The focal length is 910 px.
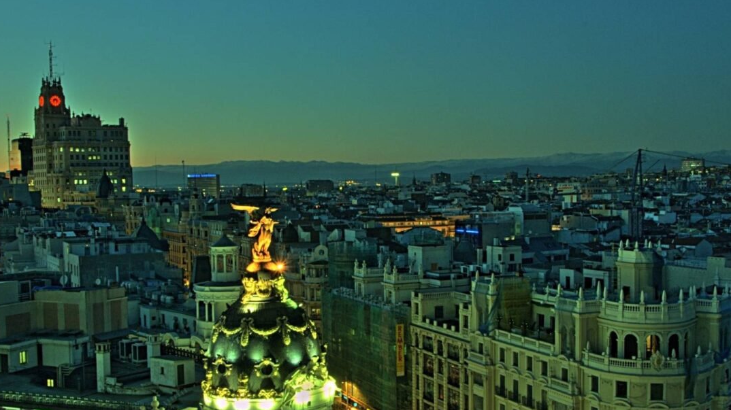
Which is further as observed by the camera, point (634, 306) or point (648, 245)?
point (648, 245)

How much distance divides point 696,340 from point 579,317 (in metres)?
7.82

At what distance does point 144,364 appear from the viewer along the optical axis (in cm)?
6137

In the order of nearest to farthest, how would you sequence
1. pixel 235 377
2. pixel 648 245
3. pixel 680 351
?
pixel 235 377 → pixel 680 351 → pixel 648 245

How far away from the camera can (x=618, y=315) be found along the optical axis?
57.4m

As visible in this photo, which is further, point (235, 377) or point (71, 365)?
point (71, 365)

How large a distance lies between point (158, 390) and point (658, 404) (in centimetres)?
3070

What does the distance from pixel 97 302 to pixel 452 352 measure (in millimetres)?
29076

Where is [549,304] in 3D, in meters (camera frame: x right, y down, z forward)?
(14.63, 7.90, 71.93)

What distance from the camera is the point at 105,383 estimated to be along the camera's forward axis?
56.4 m

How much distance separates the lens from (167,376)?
5626cm

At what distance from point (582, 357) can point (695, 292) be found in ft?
36.3

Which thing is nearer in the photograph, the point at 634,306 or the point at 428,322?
the point at 634,306

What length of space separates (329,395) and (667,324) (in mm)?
22365

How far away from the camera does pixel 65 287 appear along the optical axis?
79478 mm

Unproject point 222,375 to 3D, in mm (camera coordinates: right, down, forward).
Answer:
(-7337, 8760, 46826)

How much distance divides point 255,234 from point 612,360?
23.8 metres

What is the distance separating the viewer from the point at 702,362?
56399 millimetres

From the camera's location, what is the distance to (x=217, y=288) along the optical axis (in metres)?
67.0

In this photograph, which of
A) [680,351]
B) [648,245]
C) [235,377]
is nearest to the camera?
[235,377]

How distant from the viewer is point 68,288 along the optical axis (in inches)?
3052

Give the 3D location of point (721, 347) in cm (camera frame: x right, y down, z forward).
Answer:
(2368, 951, 5983)

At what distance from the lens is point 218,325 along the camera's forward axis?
48.5 m
